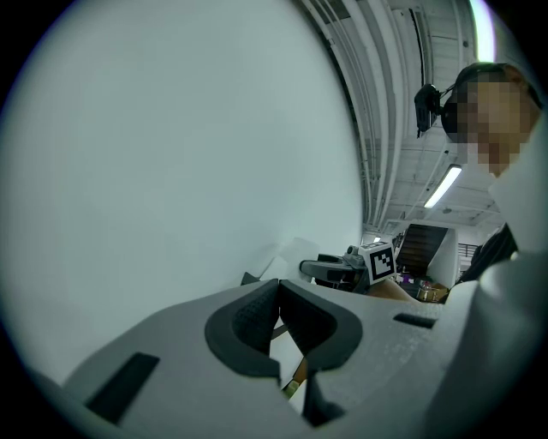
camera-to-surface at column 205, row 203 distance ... 6 inches
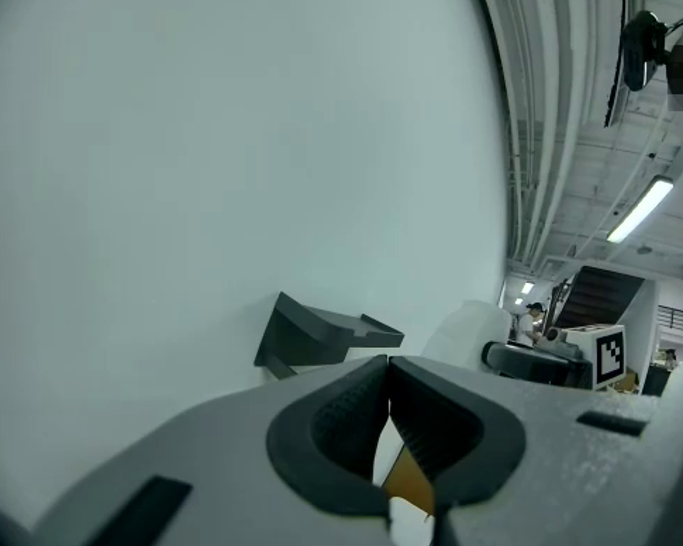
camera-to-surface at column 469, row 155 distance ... 24 inches
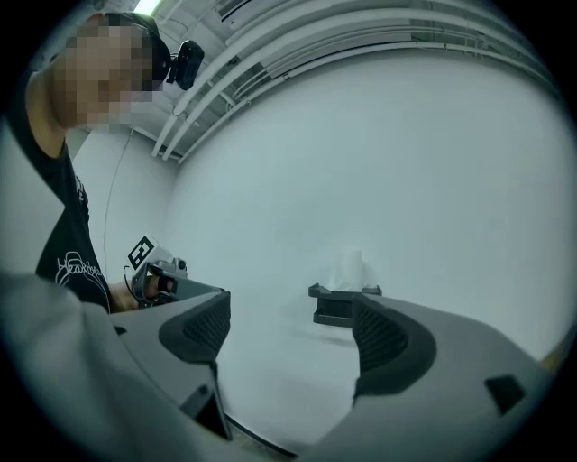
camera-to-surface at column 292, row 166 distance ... 22 inches
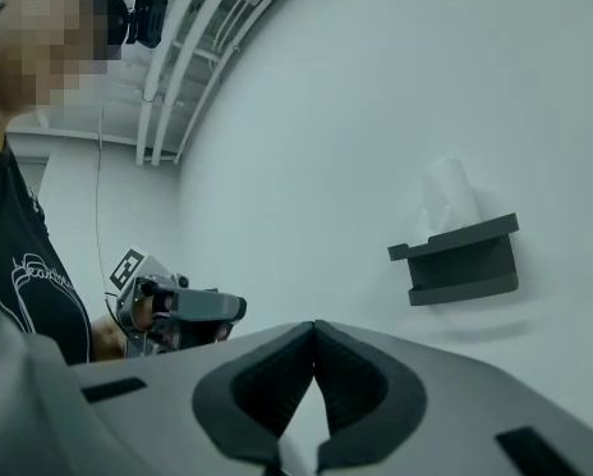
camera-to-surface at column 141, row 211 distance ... 68 inches
